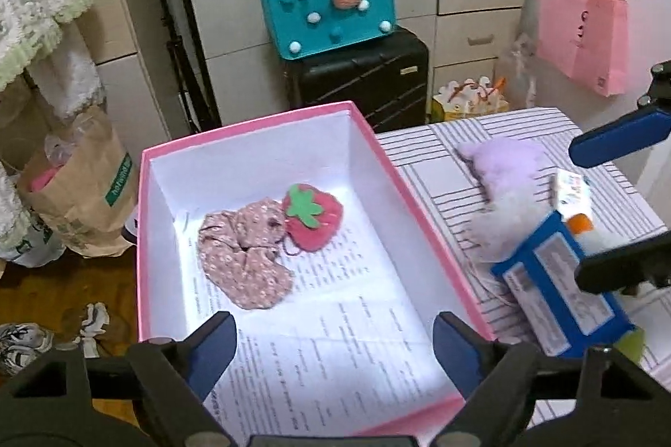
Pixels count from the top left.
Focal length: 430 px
Reply with right or left: which side of the strawberry plush near column 313, row 216 is the pink bag near column 584, row 32 on in the image? right
From the viewpoint of the camera, is the lilac plush near column 501, row 164 to the right or left of the black suitcase near column 360, row 75? right
Is the floral scrunchie over 50 mm wide? Reply YES or NO. YES.
Getting the pink box near column 386, row 164 to the floral scrunchie means moving it which way on screen, right or left? left
Should the floral scrunchie go down or up in the frame in order to reach the black suitcase near column 360, row 75? up
The floral scrunchie is where the white plush near column 503, row 224 has to end up. Which way does it move, left or right? left
